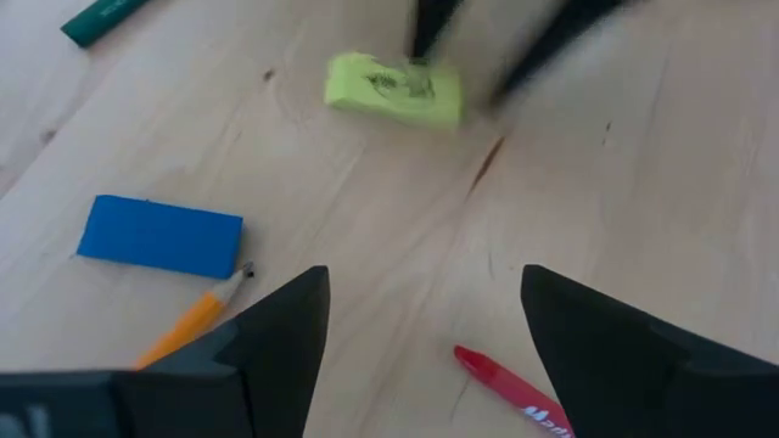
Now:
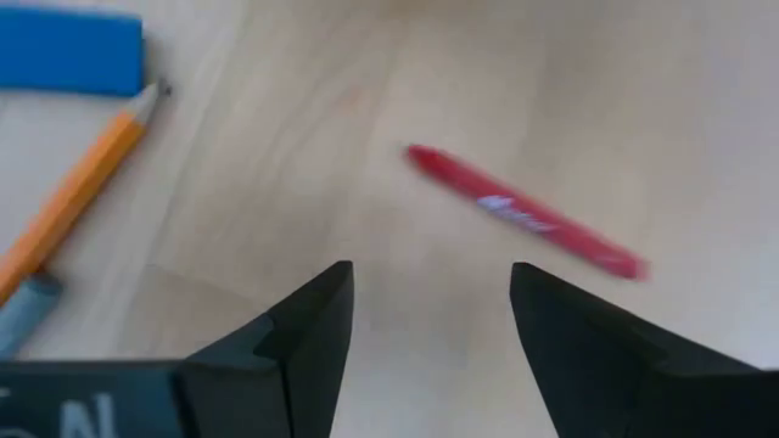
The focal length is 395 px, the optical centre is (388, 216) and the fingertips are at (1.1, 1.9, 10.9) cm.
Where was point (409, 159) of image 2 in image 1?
[456, 359]
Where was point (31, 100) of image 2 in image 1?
[141, 273]
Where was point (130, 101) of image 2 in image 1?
[217, 286]
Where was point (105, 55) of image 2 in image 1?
[209, 242]
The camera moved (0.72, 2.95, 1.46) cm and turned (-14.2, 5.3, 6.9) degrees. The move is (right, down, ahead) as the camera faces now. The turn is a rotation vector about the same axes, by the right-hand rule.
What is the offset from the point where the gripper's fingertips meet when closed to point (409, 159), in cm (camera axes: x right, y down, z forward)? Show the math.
Match in image 1: (456, 359)
Lens distortion: small
Without the rotation = (456, 359) rotated by (14.2, -5.3, -6.9) degrees = (426, 248)
Parallax in y = 248 - 159 = 89 px
Pixels from centre = 248 - 216 = 32 px
Depth = (focal length × move down - pixels from centre × move ahead) / parallax = (395 × 2.95 - 32 × 1.46) / 89 = (1165.25 - 46.72) / 89 = 1118.53 / 89 = 12.6 cm
Right of the camera = (x - centre x) × depth / focal length = (409 - 388) × 12.6 / 395 = 0.7 cm
Down from the camera = (y - centre y) × depth / focal length = (159 - 216) × 12.6 / 395 = -1.8 cm
From the fingertips = (right, down, depth) - fingertips = (0.7, -1.8, 12.6) - (1.1, 1.9, 10.9) = (-0.4, -3.7, 1.7) cm
Between the fingers? no
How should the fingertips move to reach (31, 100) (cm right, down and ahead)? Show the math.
Match in image 1: (141, 273)
Lens distortion: small
Without the rotation = (141, 273) rotated by (14.2, -5.3, -6.9) degrees = (94, 208)
Parallax in y = 208 - 100 = 108 px
Pixels from centre = 208 - 216 = -8 px
Depth = (focal length × move down - pixels from centre × move ahead) / parallax = (395 × 2.95 - (-8) × 1.46) / 108 = (1165.25 - (-11.68)) / 108 = 1176.93 / 108 = 10.9 cm
Right of the camera ≈ -10.0 cm
Down from the camera ≈ -3.3 cm
From the fingertips = (right, down, depth) - fingertips = (-10.0, -3.3, 10.9) - (1.1, 1.9, 10.9) = (-11.1, -5.2, 0.0) cm
Between the fingers? no
